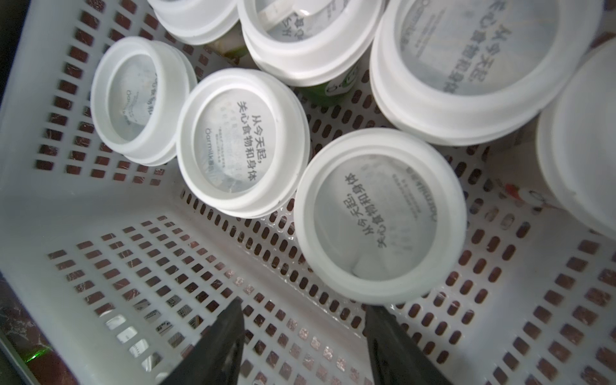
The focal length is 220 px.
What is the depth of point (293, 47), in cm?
9.7
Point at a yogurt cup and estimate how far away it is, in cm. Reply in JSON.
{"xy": [244, 134], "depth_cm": 11.3}
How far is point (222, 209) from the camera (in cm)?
10.9
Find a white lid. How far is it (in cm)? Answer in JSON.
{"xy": [381, 207], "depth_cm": 9.3}
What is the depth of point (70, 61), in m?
0.133
